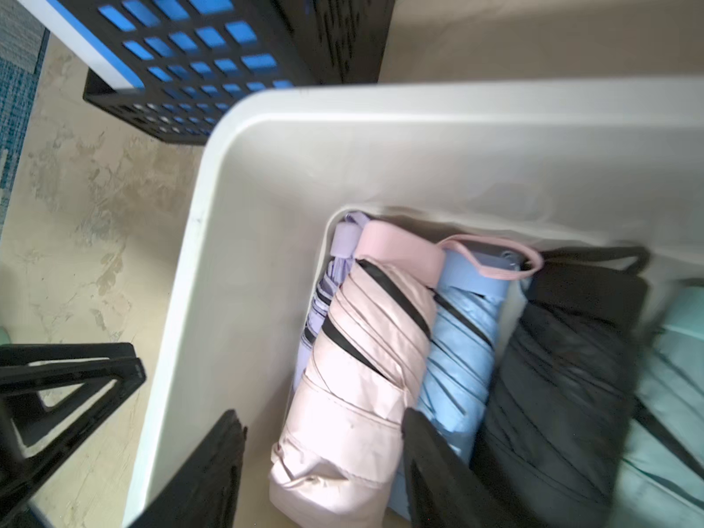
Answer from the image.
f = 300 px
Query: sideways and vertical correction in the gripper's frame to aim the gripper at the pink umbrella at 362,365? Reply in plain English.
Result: Go 2.0 centimetres right and 2.6 centimetres down.
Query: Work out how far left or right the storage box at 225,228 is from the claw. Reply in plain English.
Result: 4.5 centimetres left.
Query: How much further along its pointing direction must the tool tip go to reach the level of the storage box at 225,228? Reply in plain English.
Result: About 6.2 centimetres, forward only.
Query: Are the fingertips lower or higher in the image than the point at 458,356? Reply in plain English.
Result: In the image, the fingertips appear lower than the point at 458,356.
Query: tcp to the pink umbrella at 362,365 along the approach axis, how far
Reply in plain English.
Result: About 5.2 centimetres.
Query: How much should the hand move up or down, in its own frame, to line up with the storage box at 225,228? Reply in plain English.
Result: 4.1 centimetres up in the wrist view.
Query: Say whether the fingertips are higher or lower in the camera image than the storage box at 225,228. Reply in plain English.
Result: In the camera image, the fingertips appear lower than the storage box at 225,228.
